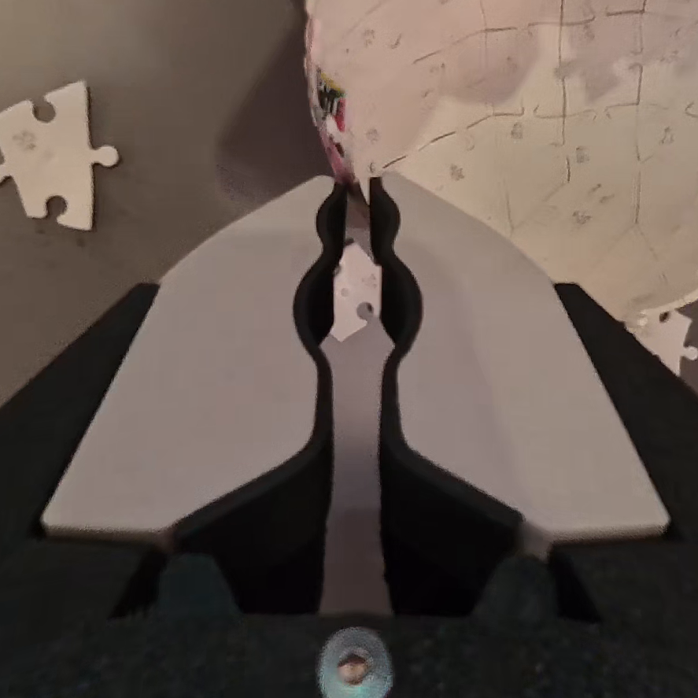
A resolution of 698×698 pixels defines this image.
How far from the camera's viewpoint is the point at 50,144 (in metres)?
0.167

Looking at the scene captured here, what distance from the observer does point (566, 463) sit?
72 mm

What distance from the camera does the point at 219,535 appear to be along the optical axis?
0.070 metres

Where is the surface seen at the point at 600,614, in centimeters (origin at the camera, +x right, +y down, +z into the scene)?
(2.2, 2.2, 6.1)

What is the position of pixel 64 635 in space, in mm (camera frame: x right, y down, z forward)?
(-24, 23, 61)

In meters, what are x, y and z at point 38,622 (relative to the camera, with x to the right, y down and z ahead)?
(-0.027, 0.023, 0.062)

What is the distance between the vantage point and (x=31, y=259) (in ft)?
0.580

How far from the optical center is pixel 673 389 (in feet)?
0.260

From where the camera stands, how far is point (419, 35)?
16.8 centimetres

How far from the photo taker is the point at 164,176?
0.180m

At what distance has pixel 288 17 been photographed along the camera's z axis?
17.7cm

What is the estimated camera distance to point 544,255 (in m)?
0.187
